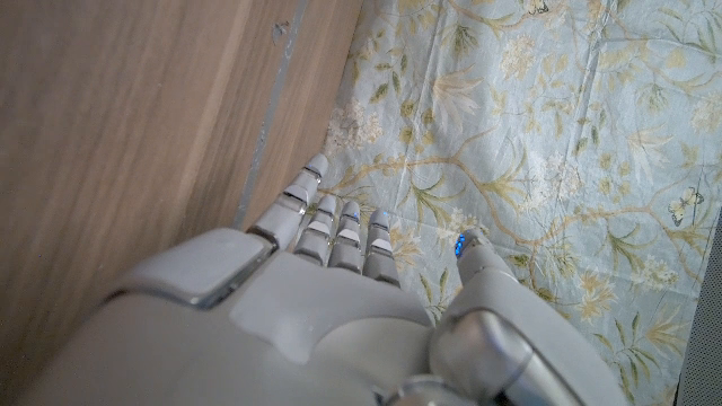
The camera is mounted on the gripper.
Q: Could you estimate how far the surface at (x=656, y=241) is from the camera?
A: About 555 mm
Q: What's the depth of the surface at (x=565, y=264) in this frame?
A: About 537 mm
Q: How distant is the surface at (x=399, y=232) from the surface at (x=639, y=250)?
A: About 537 mm
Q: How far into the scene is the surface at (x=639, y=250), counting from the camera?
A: About 554 mm
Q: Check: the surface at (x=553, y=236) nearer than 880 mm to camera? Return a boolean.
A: True
